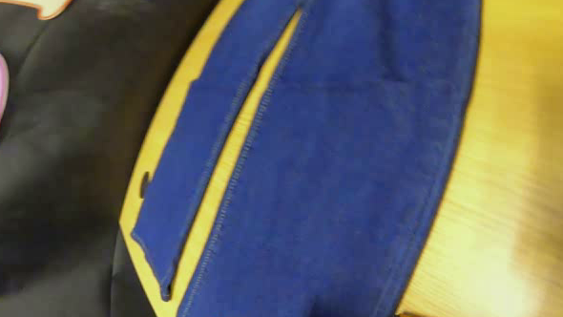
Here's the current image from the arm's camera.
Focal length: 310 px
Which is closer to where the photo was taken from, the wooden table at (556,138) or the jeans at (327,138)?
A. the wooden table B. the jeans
A
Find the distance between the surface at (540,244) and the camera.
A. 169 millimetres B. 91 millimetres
B
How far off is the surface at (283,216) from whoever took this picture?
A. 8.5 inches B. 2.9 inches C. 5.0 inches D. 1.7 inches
A
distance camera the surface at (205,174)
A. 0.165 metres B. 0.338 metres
B
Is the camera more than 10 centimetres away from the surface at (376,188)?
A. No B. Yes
B
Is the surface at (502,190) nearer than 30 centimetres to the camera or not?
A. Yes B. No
A
